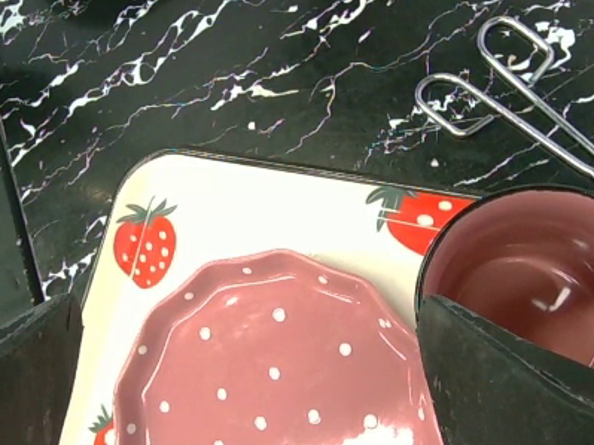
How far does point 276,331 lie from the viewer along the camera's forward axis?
348 millimetres

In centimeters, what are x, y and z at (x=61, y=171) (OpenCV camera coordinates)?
(-18.5, -4.0, 44.5)

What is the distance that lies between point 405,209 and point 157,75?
8.65 inches

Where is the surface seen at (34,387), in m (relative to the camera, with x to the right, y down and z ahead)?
(-0.053, 0.033, 0.114)

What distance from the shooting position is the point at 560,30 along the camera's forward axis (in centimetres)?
35.7

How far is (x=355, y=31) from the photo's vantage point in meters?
0.40

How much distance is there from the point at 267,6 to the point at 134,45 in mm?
112

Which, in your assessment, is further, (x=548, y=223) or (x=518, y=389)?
(x=548, y=223)

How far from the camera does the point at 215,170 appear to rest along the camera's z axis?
39.0 cm

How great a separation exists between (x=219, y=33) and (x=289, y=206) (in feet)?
0.50

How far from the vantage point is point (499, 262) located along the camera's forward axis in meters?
0.32

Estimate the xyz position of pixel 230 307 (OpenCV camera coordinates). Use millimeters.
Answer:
(-42, 53, 360)

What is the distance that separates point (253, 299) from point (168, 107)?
0.545 ft

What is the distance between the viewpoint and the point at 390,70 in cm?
38.3

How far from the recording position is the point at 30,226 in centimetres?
44.2

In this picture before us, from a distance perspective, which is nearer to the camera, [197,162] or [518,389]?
[518,389]

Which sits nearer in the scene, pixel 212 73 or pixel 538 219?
pixel 538 219

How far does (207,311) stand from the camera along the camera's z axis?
0.36m

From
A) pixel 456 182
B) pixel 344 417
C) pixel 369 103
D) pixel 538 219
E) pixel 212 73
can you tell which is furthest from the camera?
pixel 212 73

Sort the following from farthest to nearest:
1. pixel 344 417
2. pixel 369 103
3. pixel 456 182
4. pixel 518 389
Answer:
pixel 369 103, pixel 456 182, pixel 344 417, pixel 518 389

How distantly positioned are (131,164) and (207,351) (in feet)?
0.52

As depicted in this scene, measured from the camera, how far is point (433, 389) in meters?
0.14

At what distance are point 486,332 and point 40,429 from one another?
0.09 meters
